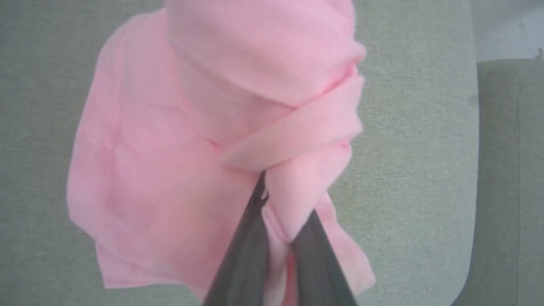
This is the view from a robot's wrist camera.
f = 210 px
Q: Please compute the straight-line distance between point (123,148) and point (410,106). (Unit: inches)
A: 9.0 inches
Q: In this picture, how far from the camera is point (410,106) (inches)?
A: 7.5 inches
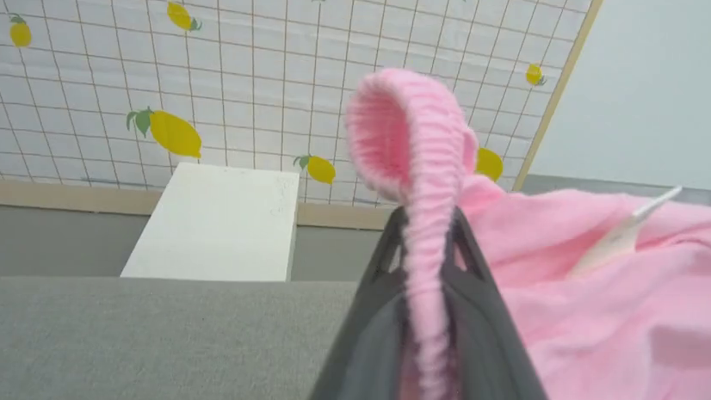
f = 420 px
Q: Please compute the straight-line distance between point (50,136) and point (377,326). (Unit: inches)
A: 35.3 inches
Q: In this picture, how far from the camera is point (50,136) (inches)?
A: 30.7 inches
